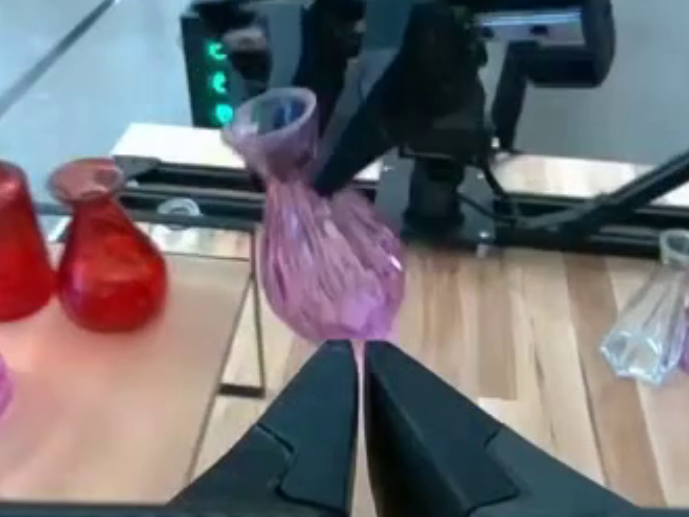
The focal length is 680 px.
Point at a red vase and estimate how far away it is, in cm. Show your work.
Pixel: (112, 266)
Endpoints: (102, 160), (115, 329)
Apparent size = √((115 − 102)² + (329 − 160)²) = 169 px
True size ≈ 10.3 cm
Distance from the camera = focal length × true size ÷ apparent size = 680 × 10.3 ÷ 169 = 41.4 cm
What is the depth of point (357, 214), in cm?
26.8
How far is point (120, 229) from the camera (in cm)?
40.1
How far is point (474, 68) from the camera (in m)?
0.262
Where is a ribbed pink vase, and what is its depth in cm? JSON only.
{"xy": [329, 256], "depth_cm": 26.2}
